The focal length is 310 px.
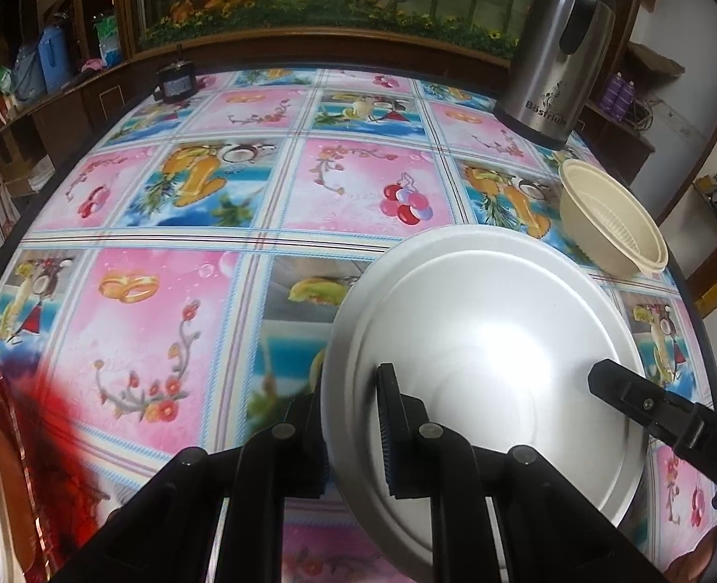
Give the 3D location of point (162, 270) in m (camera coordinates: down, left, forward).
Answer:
(-0.013, 0.126, 0.169)

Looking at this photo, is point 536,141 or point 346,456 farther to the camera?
point 536,141

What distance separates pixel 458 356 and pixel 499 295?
0.037 m

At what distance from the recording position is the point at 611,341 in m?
0.114

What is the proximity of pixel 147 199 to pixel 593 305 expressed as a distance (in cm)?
31.8

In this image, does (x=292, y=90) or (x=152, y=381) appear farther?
(x=292, y=90)

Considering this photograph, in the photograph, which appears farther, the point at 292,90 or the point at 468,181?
the point at 292,90

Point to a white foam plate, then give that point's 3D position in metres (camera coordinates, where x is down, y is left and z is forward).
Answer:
[490,349], at (0.030, -0.068, 0.146)

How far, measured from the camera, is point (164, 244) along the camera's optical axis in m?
0.180

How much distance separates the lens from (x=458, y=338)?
0.476ft

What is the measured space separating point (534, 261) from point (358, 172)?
0.159 metres

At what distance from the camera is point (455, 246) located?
13.3 centimetres

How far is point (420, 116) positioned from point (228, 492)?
385mm

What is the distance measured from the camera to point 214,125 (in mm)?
276

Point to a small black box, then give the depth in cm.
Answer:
(176, 81), 29.8 cm

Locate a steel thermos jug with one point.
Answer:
[555, 49]

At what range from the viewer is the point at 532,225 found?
0.233m

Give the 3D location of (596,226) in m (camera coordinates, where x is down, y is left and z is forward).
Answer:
(-0.050, -0.183, 0.181)

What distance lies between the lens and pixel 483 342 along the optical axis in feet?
0.481

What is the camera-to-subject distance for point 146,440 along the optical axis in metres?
0.114
